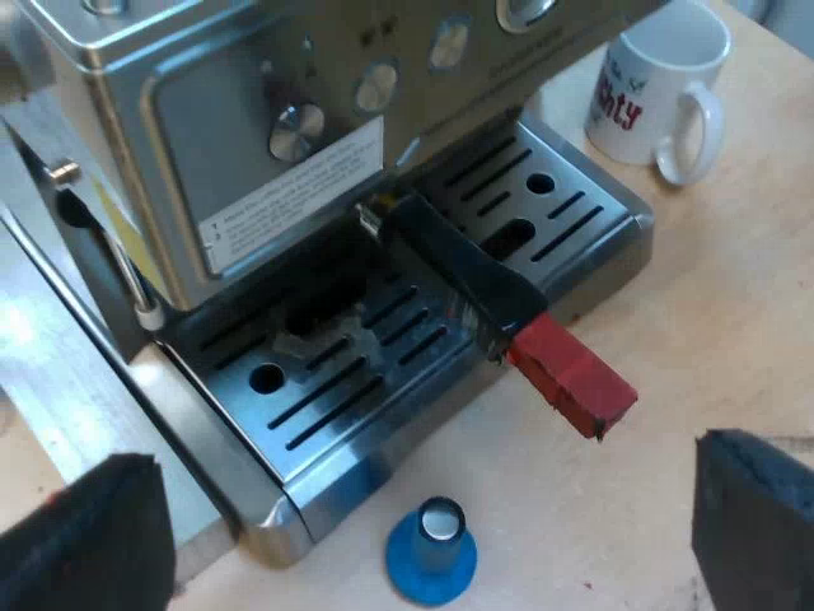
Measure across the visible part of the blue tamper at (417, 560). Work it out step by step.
Physical size ≈ 5.2 cm
Endpoints: (386, 574), (472, 536)
Size in the image = √((472 − 386)² + (574 − 536)²) = 94 px
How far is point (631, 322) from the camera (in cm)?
52.6
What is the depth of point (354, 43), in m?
0.21
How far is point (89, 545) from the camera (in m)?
0.09
